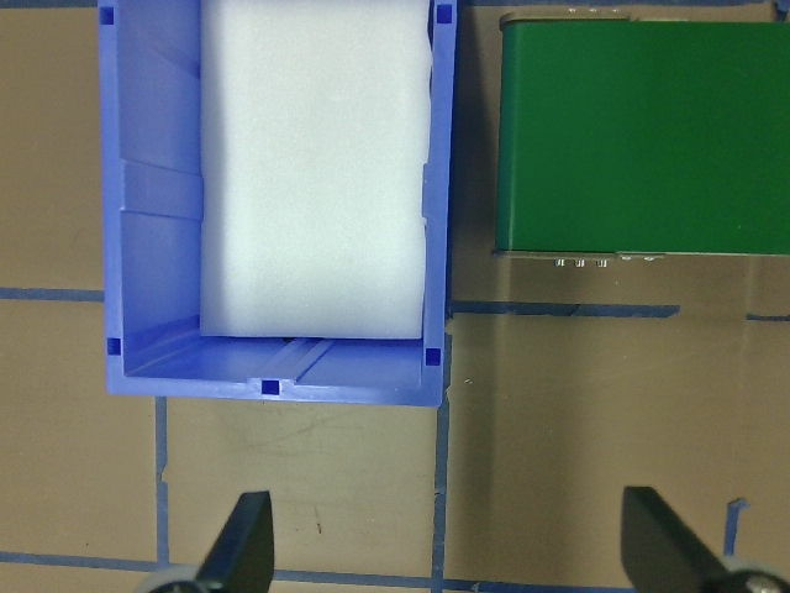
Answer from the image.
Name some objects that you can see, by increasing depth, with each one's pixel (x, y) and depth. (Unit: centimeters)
1. blue plastic bin: [149, 50]; 36.2 cm
2. green box: [617, 136]; 37.6 cm
3. white foam sheet: [315, 125]; 42.8 cm

